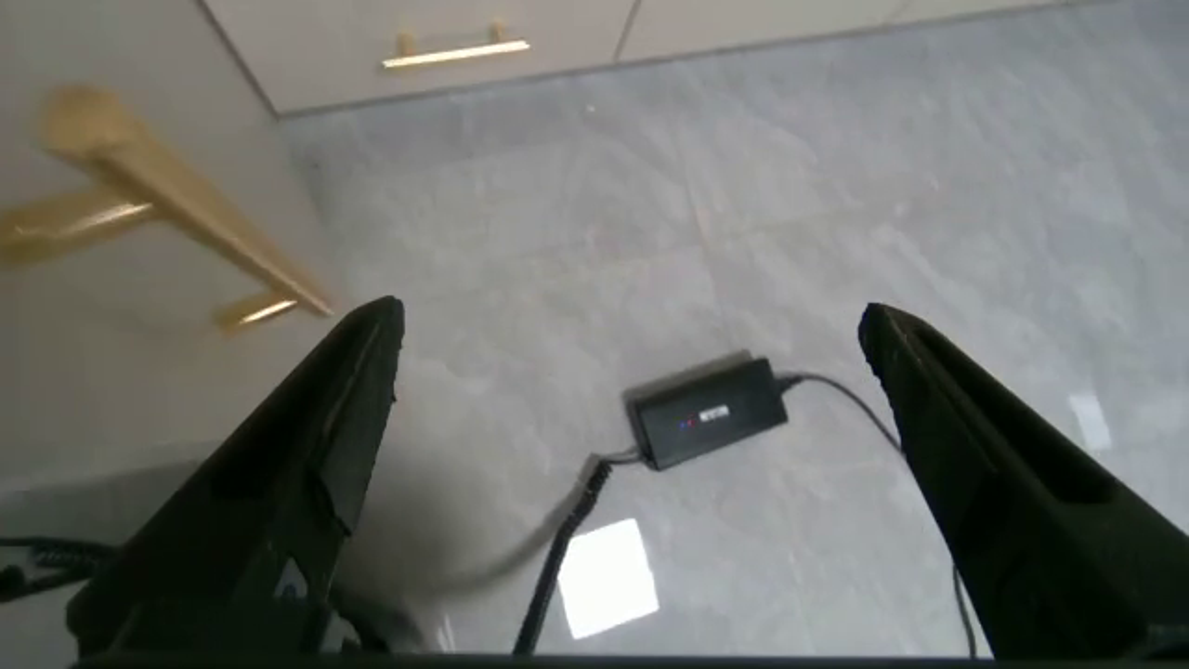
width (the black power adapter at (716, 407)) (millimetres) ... 106
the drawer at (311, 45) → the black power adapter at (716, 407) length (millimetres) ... 641
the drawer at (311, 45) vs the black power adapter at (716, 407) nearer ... drawer
